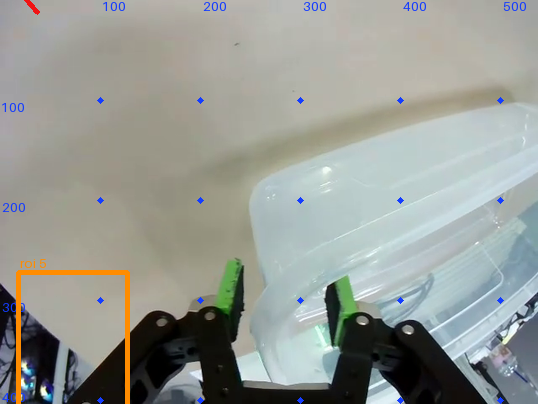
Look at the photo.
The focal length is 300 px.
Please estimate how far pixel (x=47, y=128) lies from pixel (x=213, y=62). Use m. Approx. 0.098 m.
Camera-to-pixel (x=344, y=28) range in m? Approx. 0.149 m.
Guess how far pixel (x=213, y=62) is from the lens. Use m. Approx. 0.143 m.
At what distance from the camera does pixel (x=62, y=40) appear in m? Approx. 0.112 m.
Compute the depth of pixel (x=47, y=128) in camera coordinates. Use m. Approx. 0.132 m.
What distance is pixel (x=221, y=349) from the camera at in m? Approx. 0.094 m.
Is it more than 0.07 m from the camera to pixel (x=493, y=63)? Yes.
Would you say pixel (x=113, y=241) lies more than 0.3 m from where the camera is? No.
